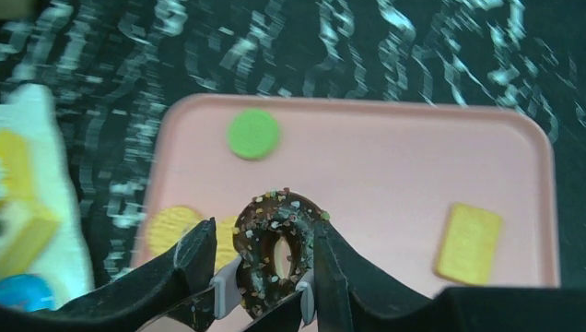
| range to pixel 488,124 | 32.0cm |
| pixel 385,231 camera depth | 30.3cm |
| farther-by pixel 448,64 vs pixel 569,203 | 4.9cm |
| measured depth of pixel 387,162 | 32.0cm |
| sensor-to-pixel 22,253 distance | 31.1cm |
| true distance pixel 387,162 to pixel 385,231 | 5.5cm |
